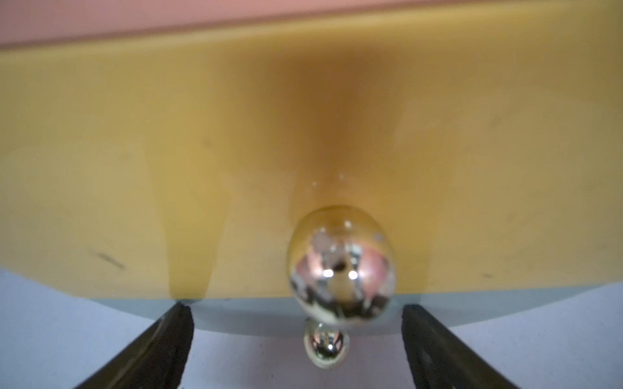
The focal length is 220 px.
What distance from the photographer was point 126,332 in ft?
0.568

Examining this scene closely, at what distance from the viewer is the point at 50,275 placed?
0.275 ft

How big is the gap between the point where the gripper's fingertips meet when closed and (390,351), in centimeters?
9.8

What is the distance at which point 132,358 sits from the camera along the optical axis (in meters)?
0.065

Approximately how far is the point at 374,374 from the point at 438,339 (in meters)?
0.093

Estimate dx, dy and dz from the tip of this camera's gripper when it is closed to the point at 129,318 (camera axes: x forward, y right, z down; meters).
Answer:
(0.084, -0.142, 0.045)

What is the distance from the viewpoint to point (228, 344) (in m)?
0.162

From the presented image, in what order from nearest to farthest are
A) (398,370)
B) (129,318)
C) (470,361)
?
(470,361)
(398,370)
(129,318)

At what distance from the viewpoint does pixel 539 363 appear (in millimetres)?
142

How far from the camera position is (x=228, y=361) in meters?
0.156

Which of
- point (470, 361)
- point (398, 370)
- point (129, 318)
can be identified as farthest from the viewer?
point (129, 318)

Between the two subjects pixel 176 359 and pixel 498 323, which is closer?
pixel 176 359

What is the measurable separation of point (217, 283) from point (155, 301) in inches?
1.53

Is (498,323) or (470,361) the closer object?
(470,361)

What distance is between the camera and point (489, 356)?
0.147 meters

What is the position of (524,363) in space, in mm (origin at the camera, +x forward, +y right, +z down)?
(143, 146, 103)

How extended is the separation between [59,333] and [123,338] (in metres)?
0.058

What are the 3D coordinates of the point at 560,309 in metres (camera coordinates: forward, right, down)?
(0.160, 0.191, 0.079)

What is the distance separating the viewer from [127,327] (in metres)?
0.175

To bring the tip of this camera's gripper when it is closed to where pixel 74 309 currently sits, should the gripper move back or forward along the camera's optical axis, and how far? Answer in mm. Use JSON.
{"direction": "forward", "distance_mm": 93}

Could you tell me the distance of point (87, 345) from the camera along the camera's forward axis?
17.0cm

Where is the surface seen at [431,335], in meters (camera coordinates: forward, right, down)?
(0.081, 0.049, 0.049)

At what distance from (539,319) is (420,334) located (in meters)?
0.146

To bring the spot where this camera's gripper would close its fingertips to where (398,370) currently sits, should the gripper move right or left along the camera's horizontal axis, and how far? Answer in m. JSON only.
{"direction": "right", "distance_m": 0.065}

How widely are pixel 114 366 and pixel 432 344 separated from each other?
0.344 ft

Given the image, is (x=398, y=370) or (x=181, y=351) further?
(x=398, y=370)
